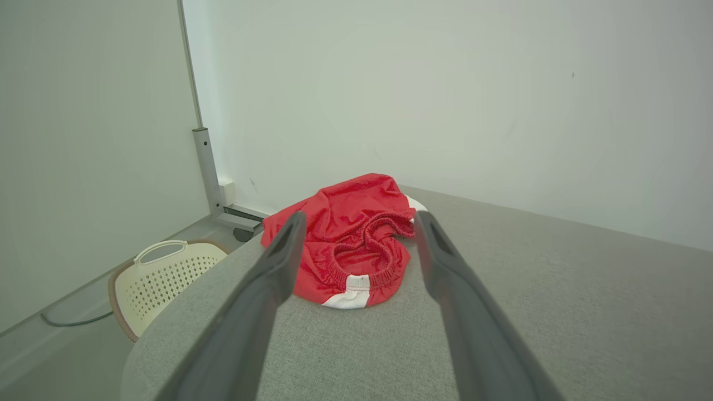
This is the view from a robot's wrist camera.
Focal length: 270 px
Measured from the camera, the closer of the basket at pixel (162, 278) and the point at (322, 297) is the point at (322, 297).
The segment joining the basket at pixel (162, 278) and the garment at pixel (348, 245) has a length of 0.644 m.
Taking depth into account, the point at (603, 317) and the point at (585, 77) are 0.488 m apart.
